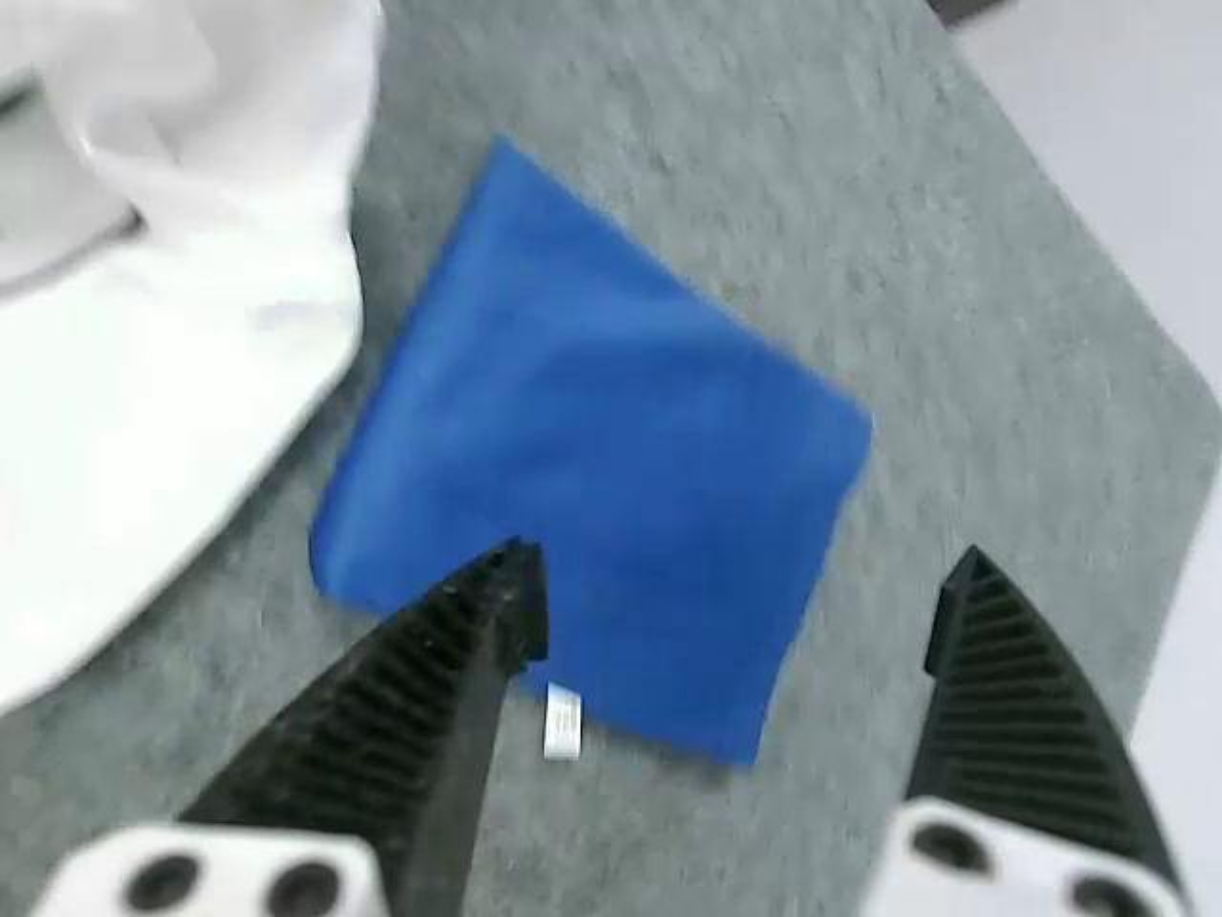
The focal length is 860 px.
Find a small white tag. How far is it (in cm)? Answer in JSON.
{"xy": [562, 721], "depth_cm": 28.6}
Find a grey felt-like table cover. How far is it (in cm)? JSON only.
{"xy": [808, 153], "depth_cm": 36.7}
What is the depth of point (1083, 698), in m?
0.096
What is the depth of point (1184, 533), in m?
0.510
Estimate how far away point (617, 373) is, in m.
0.296
